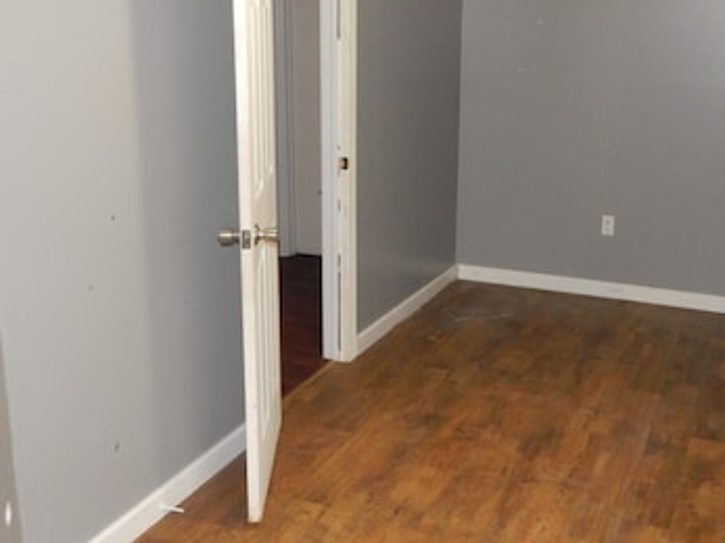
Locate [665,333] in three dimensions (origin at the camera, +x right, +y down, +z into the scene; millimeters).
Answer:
(1561, 319, 4385)

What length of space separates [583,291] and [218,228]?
273cm

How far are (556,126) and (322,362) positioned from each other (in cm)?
193

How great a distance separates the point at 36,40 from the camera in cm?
211

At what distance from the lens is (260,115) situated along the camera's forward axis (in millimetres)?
2602

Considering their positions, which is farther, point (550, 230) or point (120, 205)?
point (550, 230)

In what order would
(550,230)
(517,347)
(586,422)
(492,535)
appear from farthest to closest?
(550,230) → (517,347) → (586,422) → (492,535)

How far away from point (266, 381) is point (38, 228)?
899 millimetres

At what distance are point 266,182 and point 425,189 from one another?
204 centimetres

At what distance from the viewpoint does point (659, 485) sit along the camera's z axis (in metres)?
2.95

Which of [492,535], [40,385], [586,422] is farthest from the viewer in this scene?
[586,422]

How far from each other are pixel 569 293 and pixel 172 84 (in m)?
3.07

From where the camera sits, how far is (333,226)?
3.88 m

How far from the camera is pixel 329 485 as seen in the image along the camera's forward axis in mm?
2998

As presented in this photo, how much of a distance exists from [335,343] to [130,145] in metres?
1.79

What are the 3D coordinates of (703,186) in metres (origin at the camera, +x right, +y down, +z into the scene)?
(1.84, -0.46, 4.55)

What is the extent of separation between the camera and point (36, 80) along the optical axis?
2126 millimetres

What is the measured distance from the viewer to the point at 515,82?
4.83m

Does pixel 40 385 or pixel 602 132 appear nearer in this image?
pixel 40 385

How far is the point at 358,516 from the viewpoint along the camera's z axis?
2.81 m

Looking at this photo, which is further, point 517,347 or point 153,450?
point 517,347

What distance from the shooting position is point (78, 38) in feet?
7.33

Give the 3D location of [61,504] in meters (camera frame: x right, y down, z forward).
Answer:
(-0.78, 0.61, 2.42)
